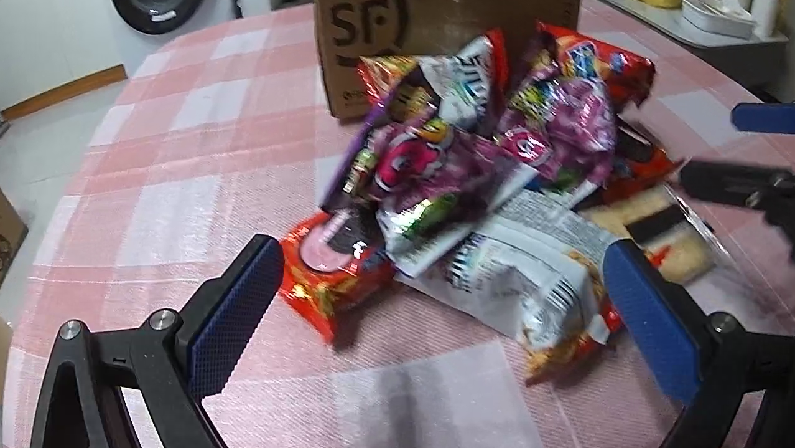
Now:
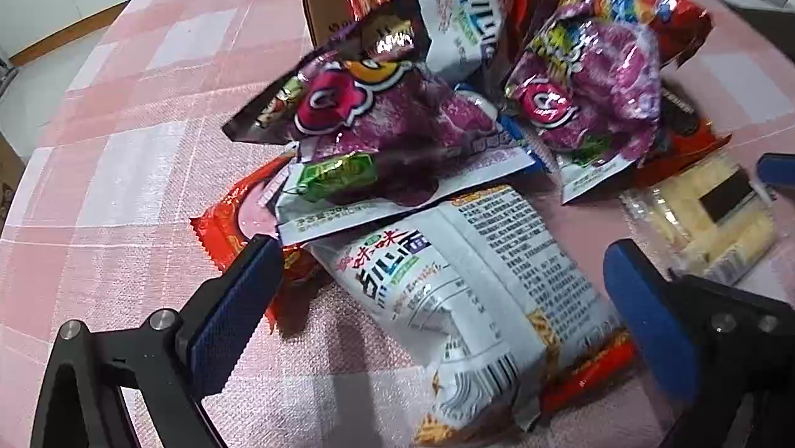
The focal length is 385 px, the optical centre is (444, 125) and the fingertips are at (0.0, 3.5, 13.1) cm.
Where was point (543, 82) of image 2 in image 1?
[524, 131]
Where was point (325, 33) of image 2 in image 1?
[340, 100]
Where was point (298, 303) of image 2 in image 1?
[348, 323]
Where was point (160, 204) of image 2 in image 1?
[203, 244]
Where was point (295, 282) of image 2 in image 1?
[347, 305]
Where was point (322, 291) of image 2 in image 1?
[370, 312]
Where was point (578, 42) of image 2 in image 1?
[548, 96]
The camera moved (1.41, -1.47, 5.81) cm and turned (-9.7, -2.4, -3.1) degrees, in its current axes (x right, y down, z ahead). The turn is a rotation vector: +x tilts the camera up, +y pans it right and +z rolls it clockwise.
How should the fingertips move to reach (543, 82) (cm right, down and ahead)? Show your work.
Same point in image 1: (524, 131)
Lens distortion: too large to triangulate
Estimated depth: about 20.5 cm
Right of the camera: about 5.5 cm
Down from the camera: about -2.3 cm
From the fingertips = (right, down, depth) - fingertips = (5.5, -2.3, 20.5) - (0.0, 3.5, 13.1) = (5.5, -5.8, 7.4) cm
Between the fingers? no
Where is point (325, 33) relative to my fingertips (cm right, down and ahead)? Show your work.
Same point in image 1: (340, 100)
Lens distortion: too large to triangulate
Estimated depth: about 28.2 cm
Right of the camera: about -9.2 cm
Down from the camera: about -7.1 cm
From the fingertips = (right, down, depth) - fingertips = (-9.2, -7.1, 28.2) - (0.0, 3.5, 13.1) = (-9.2, -10.6, 15.1) cm
Between the fingers? no
